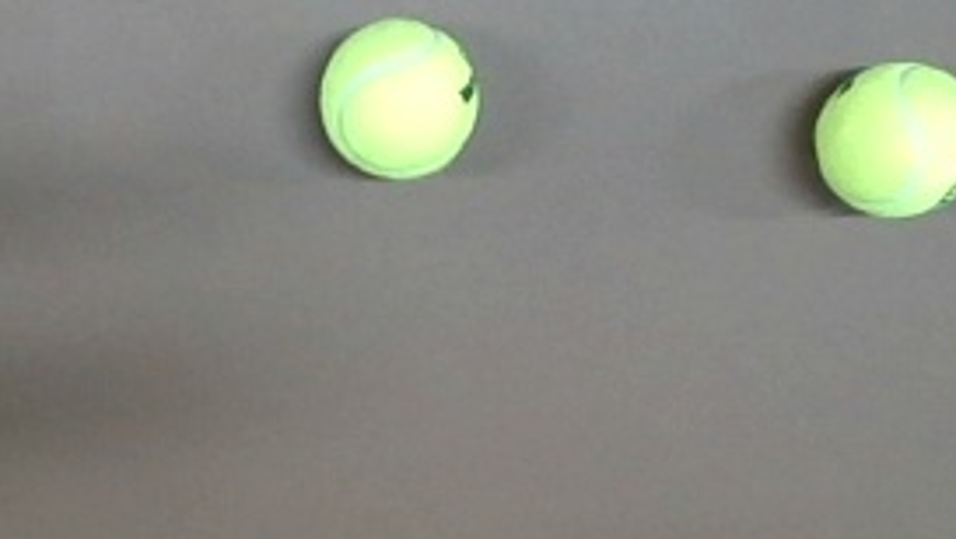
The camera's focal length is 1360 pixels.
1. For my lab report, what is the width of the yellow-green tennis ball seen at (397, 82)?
6.6cm
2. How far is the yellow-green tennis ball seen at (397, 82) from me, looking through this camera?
55.1cm
